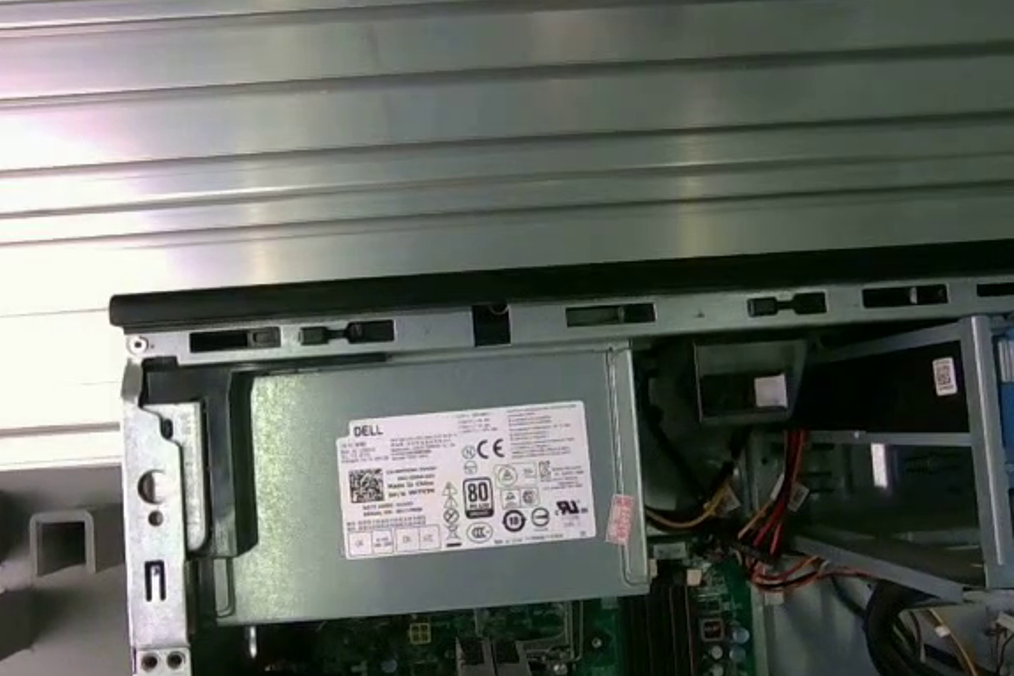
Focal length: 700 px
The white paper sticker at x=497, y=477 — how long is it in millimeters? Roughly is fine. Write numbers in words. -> Seventy-seven millimetres.
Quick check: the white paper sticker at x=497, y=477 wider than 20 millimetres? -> Yes.
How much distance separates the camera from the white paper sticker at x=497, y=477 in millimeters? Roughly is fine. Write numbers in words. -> Two hundred sixteen millimetres.
